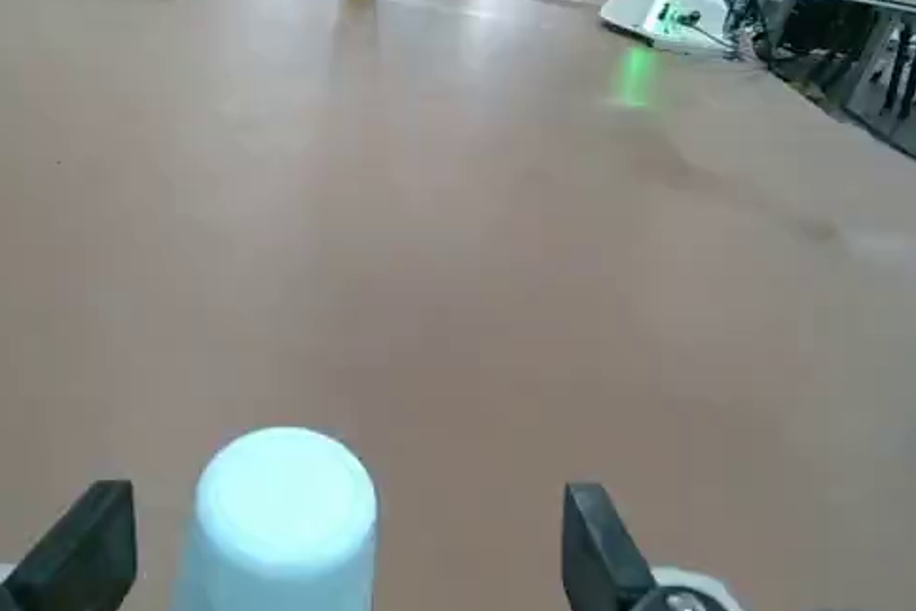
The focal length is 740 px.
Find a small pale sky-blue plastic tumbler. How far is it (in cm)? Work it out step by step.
Location: (272, 591)
Opposite edges: (183, 561), (373, 571)
Size in the image = √((373 − 183)² + (571 − 561)²) = 190 px
Real size ≈ 6.1 cm
Distance = focal length × real size / size in the image = 740 × 6.1 / 190 = 23.8 cm
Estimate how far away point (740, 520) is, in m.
0.369
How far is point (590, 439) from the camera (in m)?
0.400
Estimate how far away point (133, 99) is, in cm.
66.2
